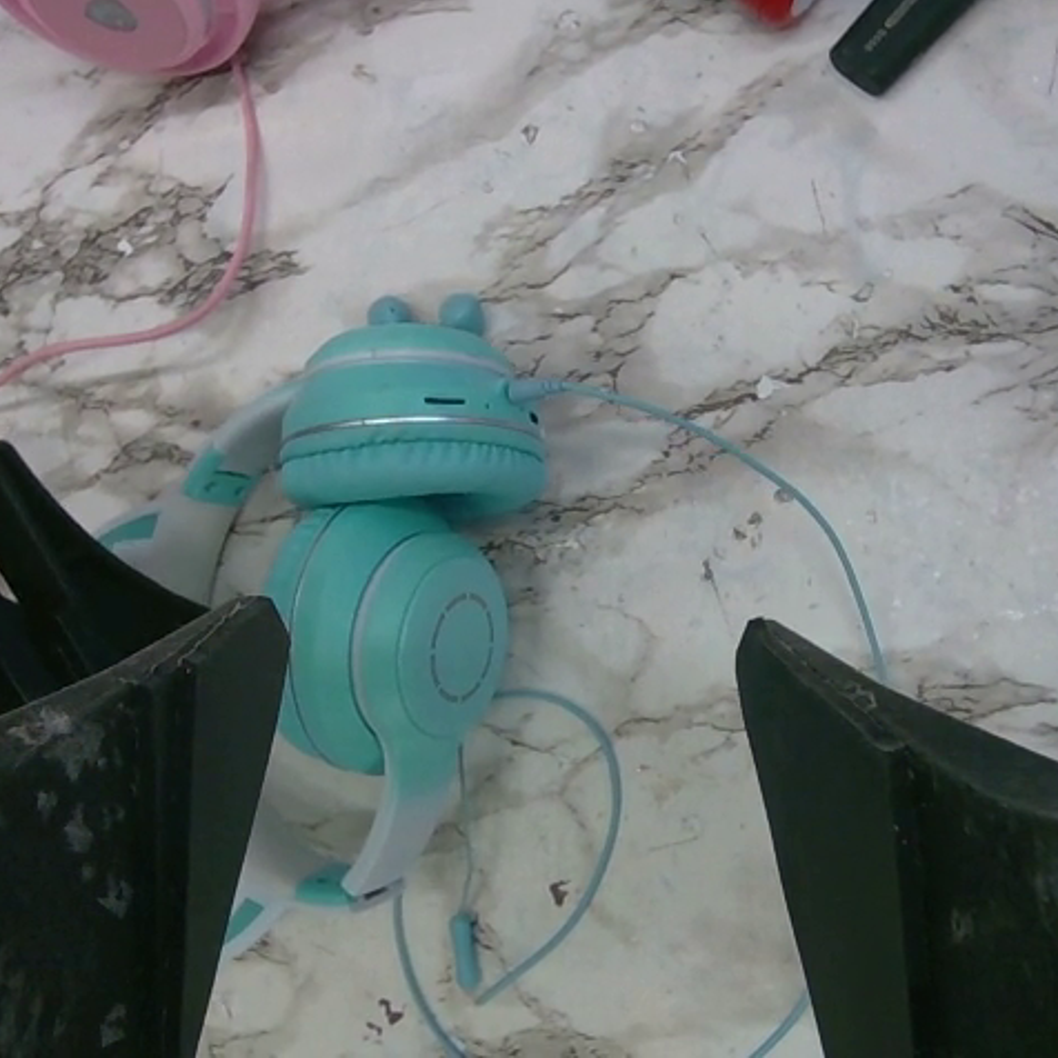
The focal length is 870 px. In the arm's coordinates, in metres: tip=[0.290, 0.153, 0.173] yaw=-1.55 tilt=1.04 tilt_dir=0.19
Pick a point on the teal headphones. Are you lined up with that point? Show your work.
Teal headphones: pixel (401, 441)
Spot straight below the gripper: (655, 649)
Offset right in the image ~ -0.059 m
Offset up in the image ~ 0.061 m
Image right, in the arm's axes = (cos(yaw), sin(yaw)) = (cos(-1.55), sin(-1.55)) = (0.021, -1.000)
Image up, in the arm's axes = (-sin(yaw), cos(yaw)) = (1.000, 0.021)
Move = offset right * image right + offset up * image up = -0.059 * (0.021, -1.000) + 0.061 * (1.000, 0.021) = (0.060, 0.060) m
Goal = tip + move = (0.290, 0.153) + (0.060, 0.060) = (0.350, 0.213) m
Length of the move = sqrt(0.060**2 + 0.060**2) = 0.085 m
Lined up (within 0.02 m)? 0.085 >= 0.02, so no
